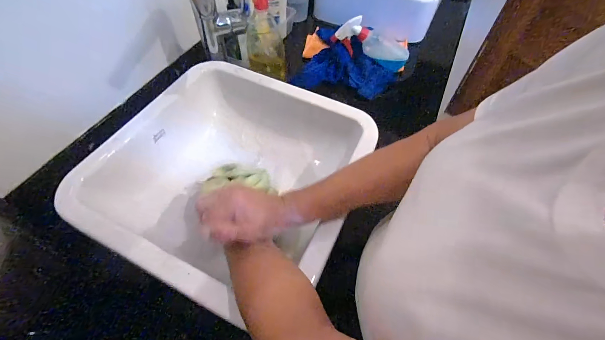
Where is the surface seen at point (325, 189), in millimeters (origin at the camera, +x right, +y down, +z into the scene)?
(30, 26, 384)

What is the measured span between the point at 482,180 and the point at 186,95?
515 millimetres

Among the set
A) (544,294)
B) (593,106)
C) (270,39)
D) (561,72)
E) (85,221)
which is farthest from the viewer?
(270,39)

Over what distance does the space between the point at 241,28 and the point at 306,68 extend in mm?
244

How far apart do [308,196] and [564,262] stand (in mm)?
268

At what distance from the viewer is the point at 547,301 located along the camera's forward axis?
0.14 metres

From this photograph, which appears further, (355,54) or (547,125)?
(355,54)

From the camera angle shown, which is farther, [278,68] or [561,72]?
[278,68]

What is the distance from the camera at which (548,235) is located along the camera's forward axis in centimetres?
16.1

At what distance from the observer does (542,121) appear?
20.2 centimetres

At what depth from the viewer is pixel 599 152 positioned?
166 millimetres

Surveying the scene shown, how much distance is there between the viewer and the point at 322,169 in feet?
1.82

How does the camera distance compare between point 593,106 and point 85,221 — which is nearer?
point 593,106

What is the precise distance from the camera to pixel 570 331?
0.13 m

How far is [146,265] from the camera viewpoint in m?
0.35

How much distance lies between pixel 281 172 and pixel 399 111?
1.460 ft

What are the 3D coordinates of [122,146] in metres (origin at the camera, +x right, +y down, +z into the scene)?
(-0.305, -0.040, 0.484)

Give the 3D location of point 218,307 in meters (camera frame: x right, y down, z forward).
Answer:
(-0.097, 0.158, 0.334)

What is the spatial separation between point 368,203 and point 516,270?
222mm

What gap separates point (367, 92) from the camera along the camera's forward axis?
80.6cm

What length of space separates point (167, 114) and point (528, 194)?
545 millimetres

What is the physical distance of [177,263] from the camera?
1.188 ft

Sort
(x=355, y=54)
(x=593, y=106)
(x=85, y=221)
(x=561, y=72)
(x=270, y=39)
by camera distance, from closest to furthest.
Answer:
1. (x=593, y=106)
2. (x=561, y=72)
3. (x=85, y=221)
4. (x=270, y=39)
5. (x=355, y=54)
